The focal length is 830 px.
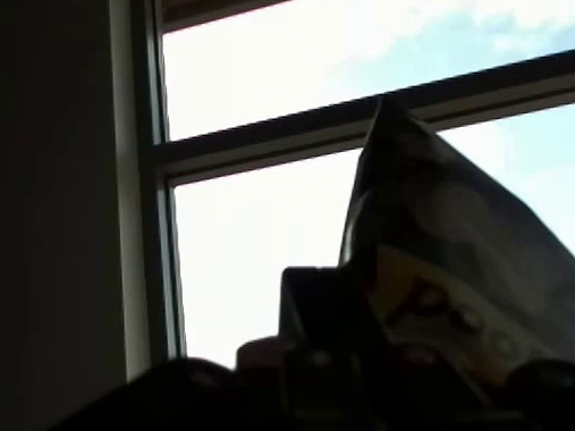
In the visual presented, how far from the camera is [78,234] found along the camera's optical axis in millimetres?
1410

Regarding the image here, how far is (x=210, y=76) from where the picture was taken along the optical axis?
172.5cm

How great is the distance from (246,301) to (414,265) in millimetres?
1361

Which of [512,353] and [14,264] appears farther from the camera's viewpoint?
[14,264]

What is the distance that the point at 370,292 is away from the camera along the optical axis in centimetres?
17.5

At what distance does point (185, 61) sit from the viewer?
5.734 ft

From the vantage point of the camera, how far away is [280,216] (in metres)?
1.58

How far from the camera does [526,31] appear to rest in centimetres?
163.4

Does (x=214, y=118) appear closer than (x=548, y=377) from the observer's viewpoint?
No

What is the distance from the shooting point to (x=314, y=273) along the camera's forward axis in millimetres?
166

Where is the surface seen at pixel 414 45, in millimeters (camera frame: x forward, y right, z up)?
(1664, 238, 326)

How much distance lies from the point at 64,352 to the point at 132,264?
191 millimetres

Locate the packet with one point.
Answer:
[455, 267]

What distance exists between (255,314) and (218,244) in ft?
0.52

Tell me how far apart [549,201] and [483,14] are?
0.41 m

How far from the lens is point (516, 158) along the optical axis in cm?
153.6

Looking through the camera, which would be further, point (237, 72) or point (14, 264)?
point (237, 72)

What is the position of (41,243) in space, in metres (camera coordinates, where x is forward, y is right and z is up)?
(1.417, -0.432, -0.049)
